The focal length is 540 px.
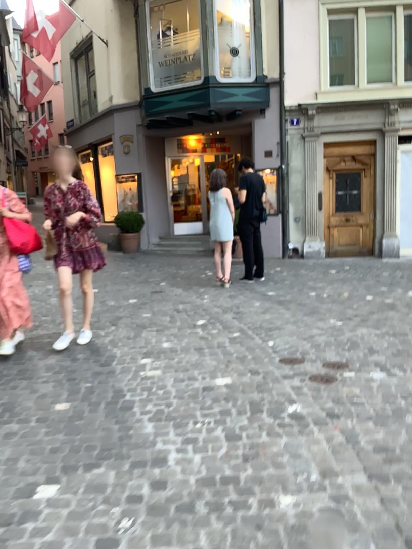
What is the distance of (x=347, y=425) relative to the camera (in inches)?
118

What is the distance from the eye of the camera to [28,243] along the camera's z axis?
183 inches

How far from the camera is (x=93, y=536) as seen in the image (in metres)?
2.05

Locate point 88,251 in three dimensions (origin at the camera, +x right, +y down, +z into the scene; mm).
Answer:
(-1039, -204, 4777)

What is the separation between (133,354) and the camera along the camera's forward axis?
447cm

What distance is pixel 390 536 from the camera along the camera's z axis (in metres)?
2.01

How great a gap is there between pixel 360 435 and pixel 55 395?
1.95m

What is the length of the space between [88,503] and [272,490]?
0.79 m

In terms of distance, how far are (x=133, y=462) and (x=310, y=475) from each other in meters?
0.85

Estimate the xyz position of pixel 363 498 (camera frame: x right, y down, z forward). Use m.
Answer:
(0.66, 0.94, 2.26)

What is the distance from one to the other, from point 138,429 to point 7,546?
1088 mm

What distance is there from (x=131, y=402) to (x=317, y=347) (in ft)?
5.69

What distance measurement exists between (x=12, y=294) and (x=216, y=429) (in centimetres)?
238

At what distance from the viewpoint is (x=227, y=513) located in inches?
85.8

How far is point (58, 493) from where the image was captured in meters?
2.37

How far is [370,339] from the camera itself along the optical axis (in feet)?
14.9

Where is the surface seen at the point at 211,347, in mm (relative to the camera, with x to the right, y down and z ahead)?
(50, 617, 4590)

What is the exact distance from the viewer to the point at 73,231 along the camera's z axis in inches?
188
